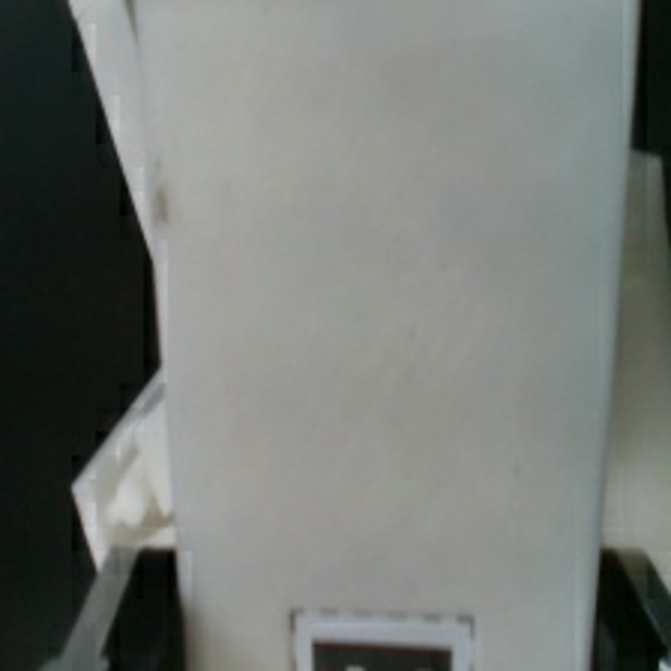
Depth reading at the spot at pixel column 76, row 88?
The depth at the spot at pixel column 76, row 88 is 0.218m.
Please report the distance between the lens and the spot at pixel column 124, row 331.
The range from the camera to the spot at pixel column 124, row 331 is 0.239m.
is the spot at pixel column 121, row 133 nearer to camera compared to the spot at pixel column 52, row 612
Yes.
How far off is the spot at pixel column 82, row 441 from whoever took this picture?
The spot at pixel column 82, row 441 sits 0.251m from the camera.
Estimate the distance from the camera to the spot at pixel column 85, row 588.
The distance between the lens and the spot at pixel column 85, row 588 is 0.267m.
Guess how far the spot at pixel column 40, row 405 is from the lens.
The estimated depth of the spot at pixel column 40, row 405 from the camera is 0.249m.
